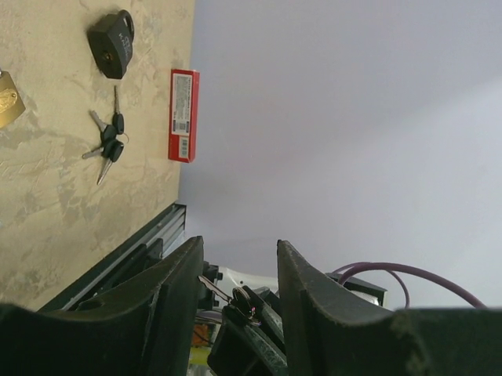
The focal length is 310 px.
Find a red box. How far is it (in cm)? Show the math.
Pixel: (183, 105)
Opposite edges: (180, 160), (185, 70)
Span in pixels = √((185 - 180)² + (160 - 70)²) = 90 px
Real span ≈ 18.2 cm
Distance = focal length · real span / span in pixels = 310 · 18.2 / 90 = 62.7 cm
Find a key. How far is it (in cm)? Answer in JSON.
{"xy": [118, 121], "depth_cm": 40.4}
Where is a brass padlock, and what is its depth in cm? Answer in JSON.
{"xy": [12, 107], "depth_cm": 23.2}
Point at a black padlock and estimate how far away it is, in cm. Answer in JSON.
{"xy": [110, 37], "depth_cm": 32.5}
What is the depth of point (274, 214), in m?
0.834
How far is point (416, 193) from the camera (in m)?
0.803
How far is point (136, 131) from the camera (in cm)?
48.1
